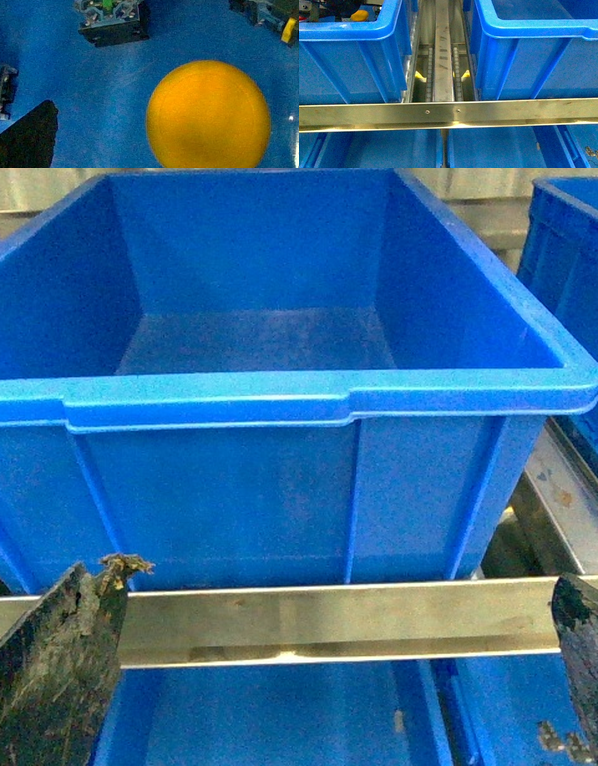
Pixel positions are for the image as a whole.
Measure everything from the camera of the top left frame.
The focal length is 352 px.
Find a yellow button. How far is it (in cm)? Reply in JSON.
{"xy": [207, 122], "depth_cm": 10.0}
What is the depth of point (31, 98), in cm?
19.6
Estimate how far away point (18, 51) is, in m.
0.209
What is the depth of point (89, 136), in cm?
18.2
